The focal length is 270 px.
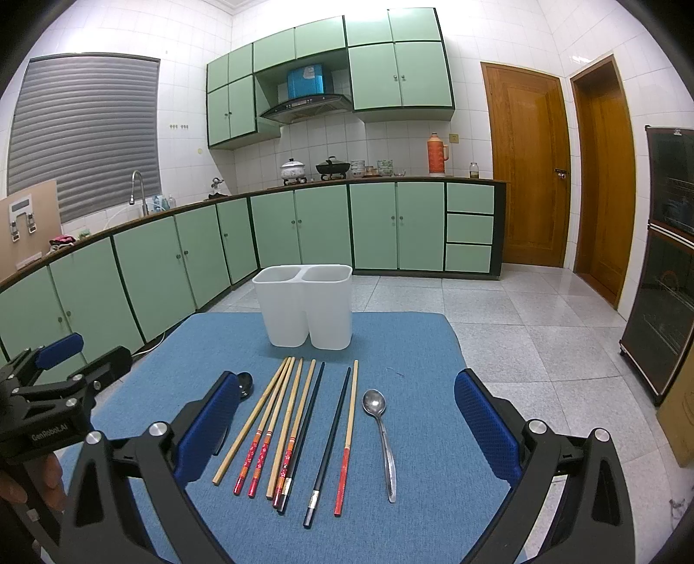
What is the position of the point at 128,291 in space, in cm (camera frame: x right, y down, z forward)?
(-124.1, -2.1, 113.6)

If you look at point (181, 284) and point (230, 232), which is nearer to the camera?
point (181, 284)

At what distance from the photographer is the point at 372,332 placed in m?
0.47

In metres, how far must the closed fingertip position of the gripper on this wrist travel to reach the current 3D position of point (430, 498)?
0.18

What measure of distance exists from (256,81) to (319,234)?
1674mm

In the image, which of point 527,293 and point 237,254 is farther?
point 237,254

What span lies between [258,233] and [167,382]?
213.0cm

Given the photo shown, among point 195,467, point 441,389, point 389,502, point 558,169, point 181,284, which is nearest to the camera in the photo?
point 195,467

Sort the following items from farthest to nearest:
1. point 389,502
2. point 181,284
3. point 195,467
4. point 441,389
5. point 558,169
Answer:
1. point 558,169
2. point 181,284
3. point 441,389
4. point 389,502
5. point 195,467

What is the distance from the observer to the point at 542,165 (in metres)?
1.80

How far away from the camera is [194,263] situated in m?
1.63

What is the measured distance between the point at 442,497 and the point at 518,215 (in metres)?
2.63

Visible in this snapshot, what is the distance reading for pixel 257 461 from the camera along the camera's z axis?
9.27 inches

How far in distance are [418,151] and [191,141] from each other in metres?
2.17

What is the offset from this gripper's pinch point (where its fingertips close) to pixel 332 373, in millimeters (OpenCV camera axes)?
(-22, 77, 248)

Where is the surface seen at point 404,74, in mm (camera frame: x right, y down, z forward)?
(438, -1693, 1484)

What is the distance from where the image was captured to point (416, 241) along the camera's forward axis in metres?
1.96

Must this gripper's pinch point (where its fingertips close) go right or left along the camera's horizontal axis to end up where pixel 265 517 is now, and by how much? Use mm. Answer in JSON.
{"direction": "left", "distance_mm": 77}

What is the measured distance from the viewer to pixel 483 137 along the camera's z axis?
74.30 inches

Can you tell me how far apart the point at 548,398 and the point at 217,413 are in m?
1.17

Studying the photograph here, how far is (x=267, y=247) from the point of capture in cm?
234.3

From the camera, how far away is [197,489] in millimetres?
192

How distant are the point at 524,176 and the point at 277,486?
9.053 feet

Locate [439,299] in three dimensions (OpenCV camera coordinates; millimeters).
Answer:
(609, 28, 1692)

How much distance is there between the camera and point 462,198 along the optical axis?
171.7cm

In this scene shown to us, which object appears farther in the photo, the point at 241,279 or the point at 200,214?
the point at 241,279

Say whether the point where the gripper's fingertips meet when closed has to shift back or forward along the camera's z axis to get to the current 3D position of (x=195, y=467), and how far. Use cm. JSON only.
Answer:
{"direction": "back", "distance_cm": 6.7}
